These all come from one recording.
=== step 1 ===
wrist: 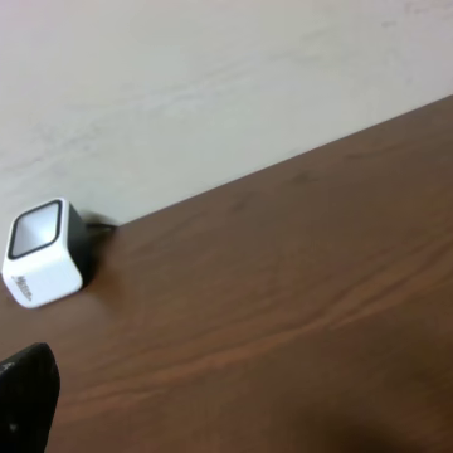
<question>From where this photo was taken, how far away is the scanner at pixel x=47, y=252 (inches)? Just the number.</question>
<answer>18.6</answer>
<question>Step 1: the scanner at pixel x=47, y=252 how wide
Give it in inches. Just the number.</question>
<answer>4.5</answer>
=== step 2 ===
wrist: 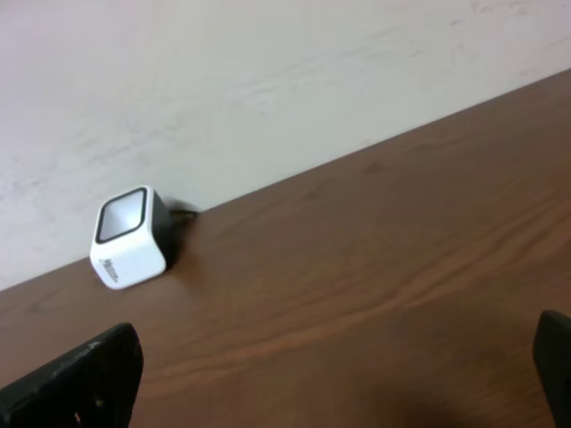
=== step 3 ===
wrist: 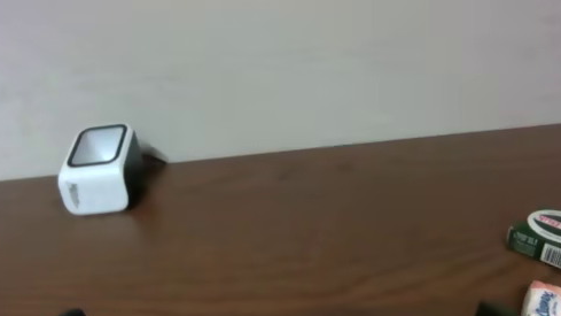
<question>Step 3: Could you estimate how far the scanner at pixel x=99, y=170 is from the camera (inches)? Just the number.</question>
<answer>18.1</answer>
